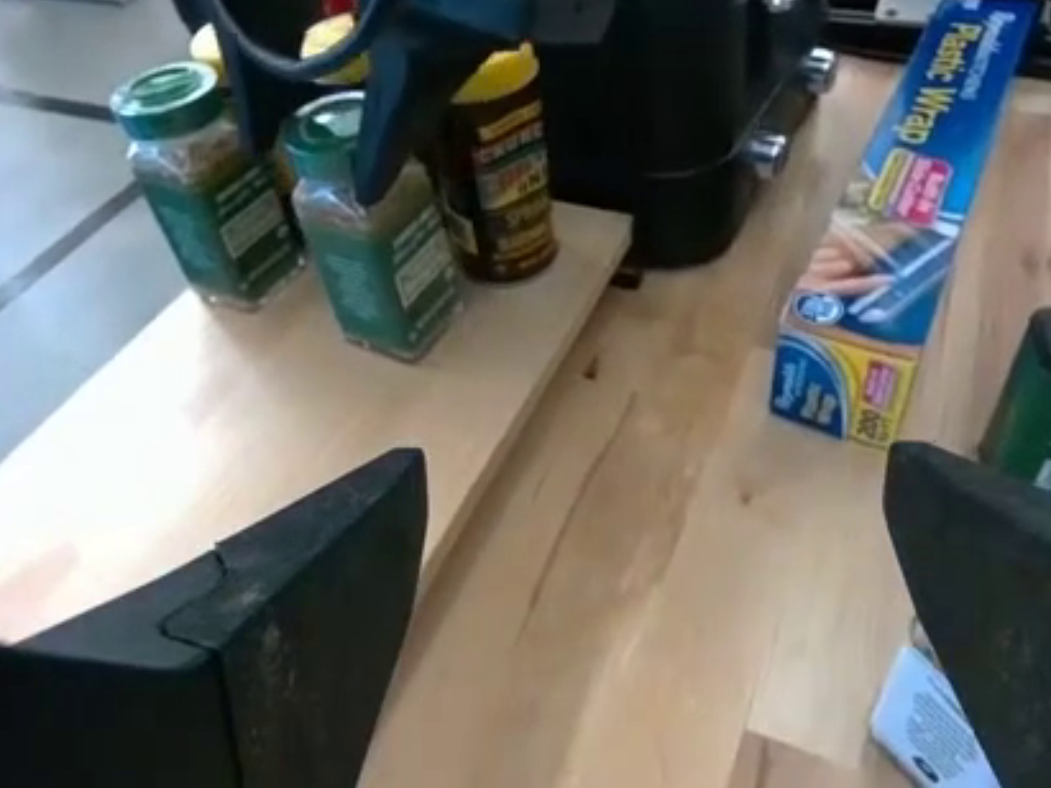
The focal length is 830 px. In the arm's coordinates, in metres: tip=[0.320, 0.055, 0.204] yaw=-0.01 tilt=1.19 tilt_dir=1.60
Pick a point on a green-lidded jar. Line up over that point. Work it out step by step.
Green-lidded jar: at (203, 180)
Going straight down, the gripper lands: below the picture
Error right in the picture ≈ -0.177 m
Error up in the picture ≈ 0.238 m
Picture right, in the arm's axes = (cos(yaw), sin(yaw)) = (cos(-0.01), sin(-0.01)) = (1.000, -0.010)
Picture up, in the arm's axes = (-sin(yaw), cos(yaw)) = (0.010, 1.000)
Move = error right × picture right + error up × picture up = -0.177 × (1.000, -0.010) + 0.238 × (0.010, 1.000) = (-0.175, 0.240) m
New position = tip + move = (0.320, 0.055) + (-0.175, 0.240) = (0.145, 0.295) m
Distance to move = √((-0.175)² + 0.240²) = 0.297 m
Lined up before the move (within 0.02 m)? 0.297 ≥ 0.02, so no
